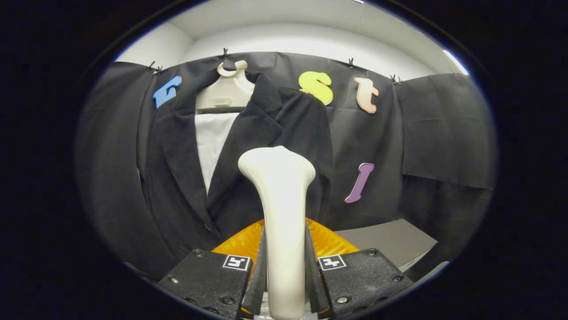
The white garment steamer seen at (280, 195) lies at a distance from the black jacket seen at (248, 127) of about 5 inches.
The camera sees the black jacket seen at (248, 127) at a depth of 8 inches.
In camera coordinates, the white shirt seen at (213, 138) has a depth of 8 inches.
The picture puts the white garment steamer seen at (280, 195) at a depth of 5 inches.
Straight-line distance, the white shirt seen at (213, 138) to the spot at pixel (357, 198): 34 inches.
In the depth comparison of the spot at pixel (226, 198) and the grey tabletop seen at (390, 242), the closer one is the spot at pixel (226, 198).
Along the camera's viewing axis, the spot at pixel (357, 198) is 32 inches out.
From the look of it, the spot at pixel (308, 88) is 25 inches from the camera.
